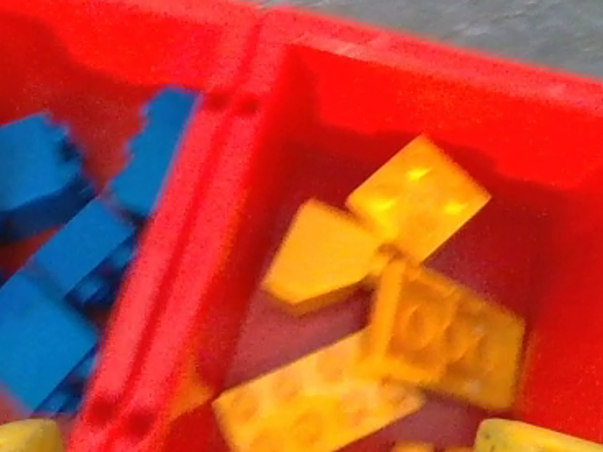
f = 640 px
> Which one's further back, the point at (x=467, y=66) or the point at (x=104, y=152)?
point at (x=104, y=152)
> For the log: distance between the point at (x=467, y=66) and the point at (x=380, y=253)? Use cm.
6.5
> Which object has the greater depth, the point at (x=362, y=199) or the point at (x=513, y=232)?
point at (x=513, y=232)
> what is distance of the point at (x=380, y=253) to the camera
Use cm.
21.3
